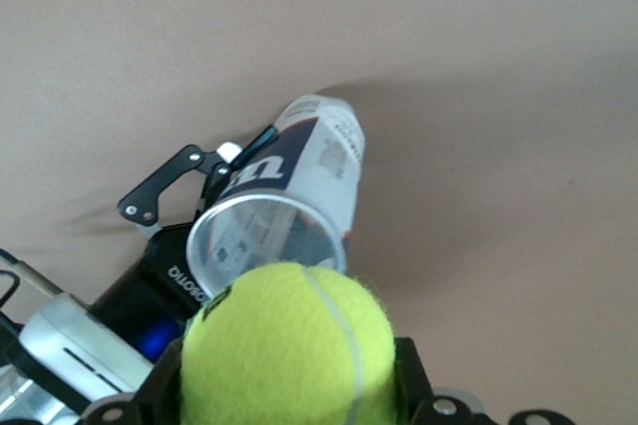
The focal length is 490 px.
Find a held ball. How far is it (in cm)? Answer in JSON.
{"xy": [287, 370], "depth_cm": 11.4}
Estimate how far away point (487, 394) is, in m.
0.50
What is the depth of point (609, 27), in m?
0.36
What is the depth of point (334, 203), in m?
0.24
